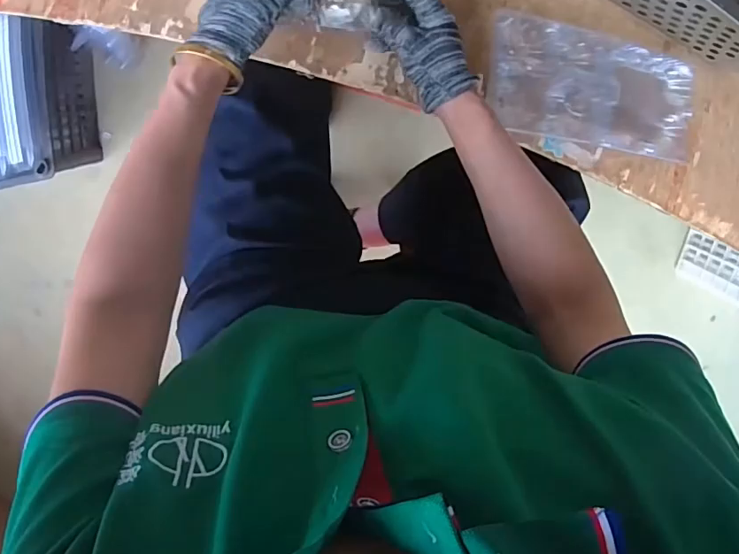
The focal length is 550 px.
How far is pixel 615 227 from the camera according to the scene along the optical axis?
1.229m

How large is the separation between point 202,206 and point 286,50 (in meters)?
0.169

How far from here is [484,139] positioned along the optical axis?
1.437 ft

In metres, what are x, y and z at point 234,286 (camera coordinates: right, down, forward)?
(-0.118, 0.008, 0.468)

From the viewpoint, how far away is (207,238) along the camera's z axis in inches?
19.09

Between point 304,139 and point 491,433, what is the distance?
0.357 metres

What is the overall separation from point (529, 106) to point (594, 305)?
232 mm

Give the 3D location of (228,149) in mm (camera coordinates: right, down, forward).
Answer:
(-131, -120, 489)

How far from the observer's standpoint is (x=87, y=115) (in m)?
0.900

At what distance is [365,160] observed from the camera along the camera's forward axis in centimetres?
100.1

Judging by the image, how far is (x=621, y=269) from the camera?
4.130 ft

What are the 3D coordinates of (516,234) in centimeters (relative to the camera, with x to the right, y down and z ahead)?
(11.7, -3.5, 42.5)

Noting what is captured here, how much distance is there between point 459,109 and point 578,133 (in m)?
0.157

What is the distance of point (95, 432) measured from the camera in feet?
0.821

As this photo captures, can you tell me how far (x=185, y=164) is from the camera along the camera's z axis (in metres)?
0.365

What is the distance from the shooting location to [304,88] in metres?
0.505

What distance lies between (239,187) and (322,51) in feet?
0.507
